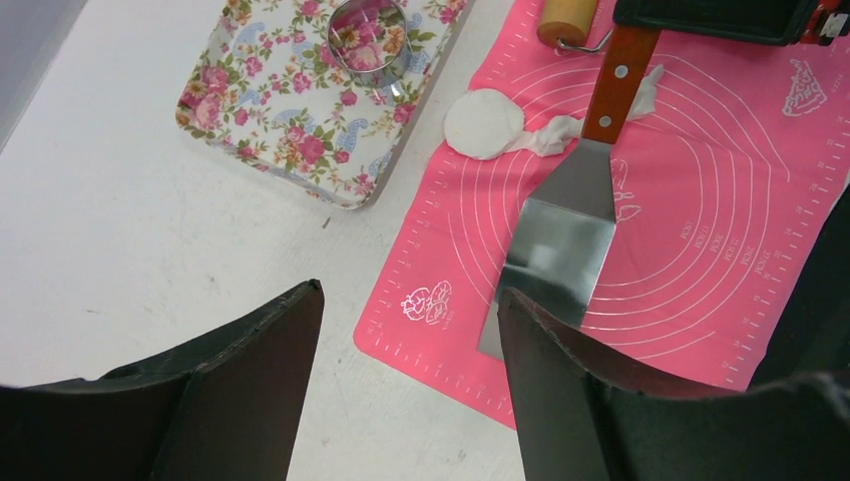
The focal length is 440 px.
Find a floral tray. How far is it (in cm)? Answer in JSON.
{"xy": [273, 104], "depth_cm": 40.6}
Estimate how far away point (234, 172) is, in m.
0.412
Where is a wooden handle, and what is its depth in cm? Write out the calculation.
Pixel: (632, 40)
Edges: (597, 141), (638, 27)
Apparent size = √((638 − 597)² + (141 − 27)²) = 121 px
True size ≈ 6.9 cm
Distance from the camera = focal length × true size / apparent size = 440 × 6.9 / 121 = 25.1 cm
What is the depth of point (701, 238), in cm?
34.2
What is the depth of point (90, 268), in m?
0.430
